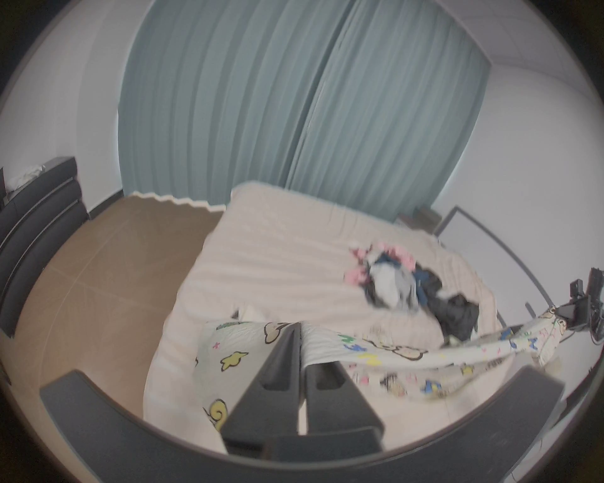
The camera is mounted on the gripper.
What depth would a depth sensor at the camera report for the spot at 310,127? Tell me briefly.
Looking through the camera, the spot at 310,127 is about 105.5 centimetres away.

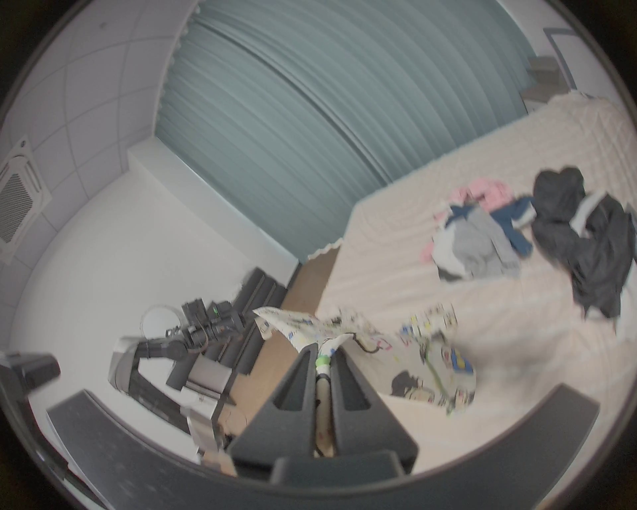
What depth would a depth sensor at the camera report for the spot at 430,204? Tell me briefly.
Looking through the camera, the spot at 430,204 is about 67.5 centimetres away.

